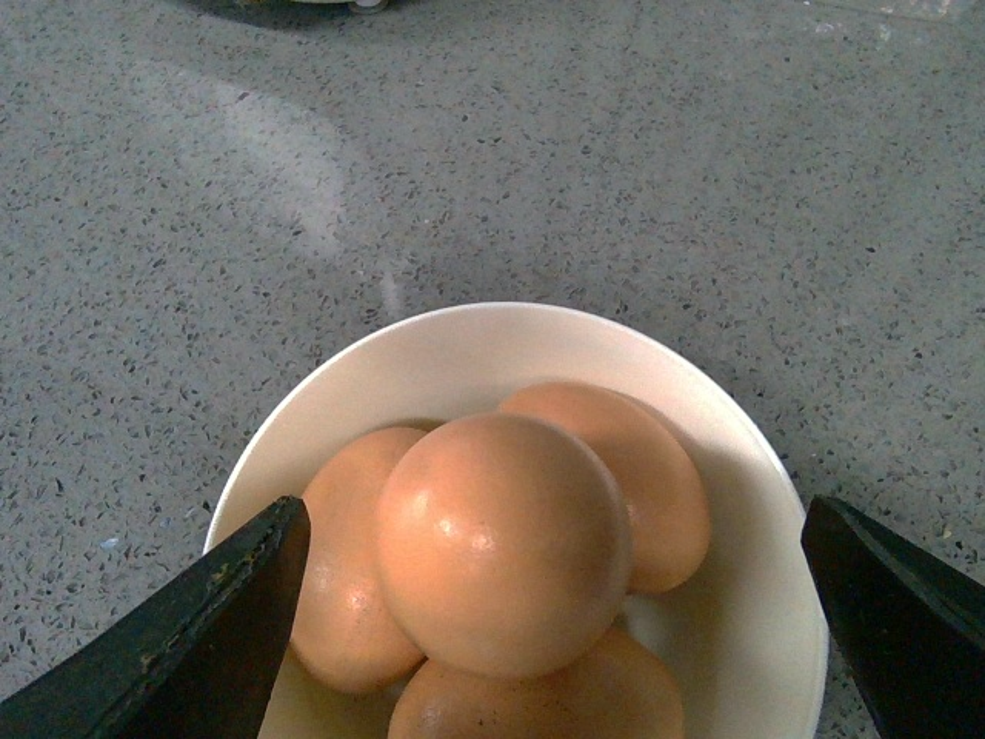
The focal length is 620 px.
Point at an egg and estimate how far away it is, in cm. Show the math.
Position in the image: (504, 547)
Edge pixels: (502, 414), (502, 676)
Size in the image = 676 − 414 = 262 px
Actual size ≈ 4.1 cm
Distance = focal length × actual size ÷ size in the image = 620 × 4.1 ÷ 262 = 9.7 cm
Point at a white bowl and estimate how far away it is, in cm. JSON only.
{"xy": [741, 631], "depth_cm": 12.6}
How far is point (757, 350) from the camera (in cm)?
19.4
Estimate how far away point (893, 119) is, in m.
0.248
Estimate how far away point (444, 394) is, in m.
0.152
